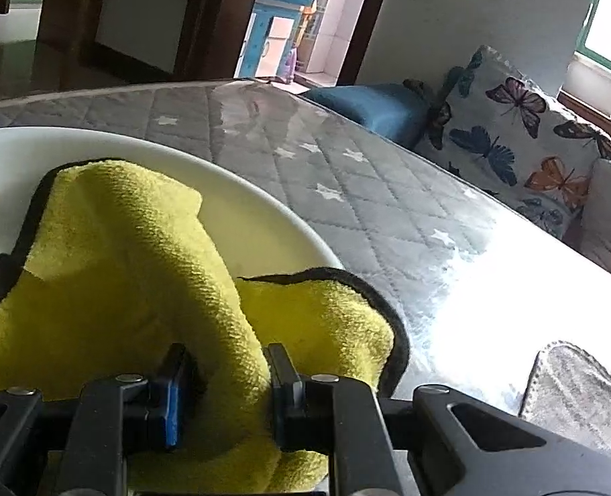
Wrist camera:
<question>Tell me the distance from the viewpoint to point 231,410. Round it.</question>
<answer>0.11 m</answer>
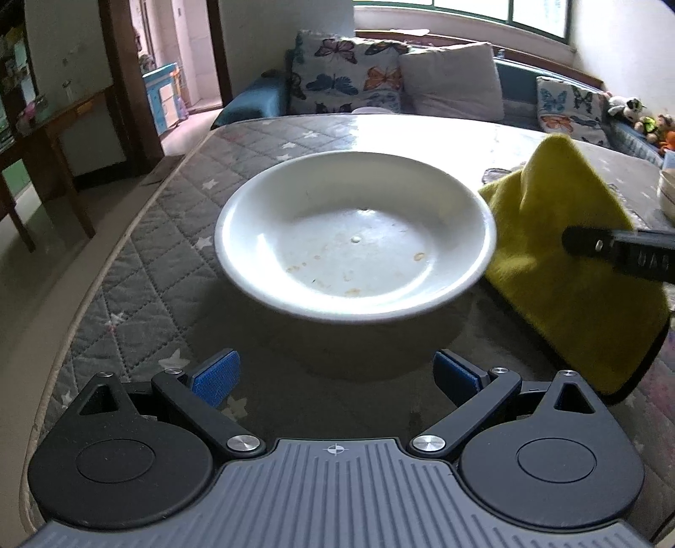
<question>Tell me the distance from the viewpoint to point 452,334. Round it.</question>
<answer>0.21 m</answer>
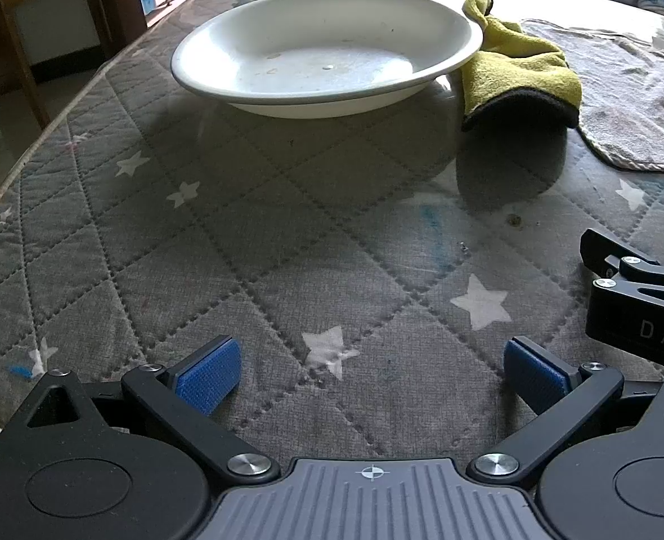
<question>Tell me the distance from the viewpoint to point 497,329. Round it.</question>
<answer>0.16 m</answer>
